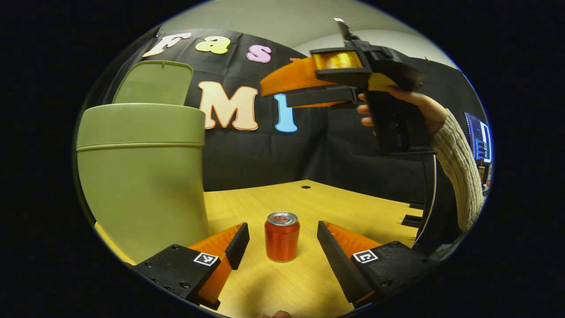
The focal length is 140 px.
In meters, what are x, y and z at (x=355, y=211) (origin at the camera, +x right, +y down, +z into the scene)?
(0.257, 0.191, 0.415)

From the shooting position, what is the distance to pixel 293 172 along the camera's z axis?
910 mm

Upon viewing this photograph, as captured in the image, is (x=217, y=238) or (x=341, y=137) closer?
(x=217, y=238)

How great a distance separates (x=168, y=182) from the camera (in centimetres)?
10.8

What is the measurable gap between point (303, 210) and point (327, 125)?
784mm

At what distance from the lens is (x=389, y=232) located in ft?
0.79

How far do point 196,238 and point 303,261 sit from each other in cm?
19.2

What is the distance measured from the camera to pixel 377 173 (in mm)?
745

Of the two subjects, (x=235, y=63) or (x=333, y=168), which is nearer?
(x=235, y=63)

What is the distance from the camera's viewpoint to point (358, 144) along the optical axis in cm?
84.3

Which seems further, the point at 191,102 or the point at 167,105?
the point at 191,102

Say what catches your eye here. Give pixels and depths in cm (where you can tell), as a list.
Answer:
- wooden desk (353,212): 41.4 cm
- lit screen (479,143)
- red pop can (282,236): 18.0 cm
- green garbage bin (141,176)

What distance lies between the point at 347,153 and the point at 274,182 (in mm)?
534

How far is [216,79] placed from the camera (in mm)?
538

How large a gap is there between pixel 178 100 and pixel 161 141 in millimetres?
221

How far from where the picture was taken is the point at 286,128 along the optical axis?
2.721 ft

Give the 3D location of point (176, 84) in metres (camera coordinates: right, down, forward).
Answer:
(-0.232, -0.199, 0.200)

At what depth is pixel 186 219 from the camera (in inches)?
4.87
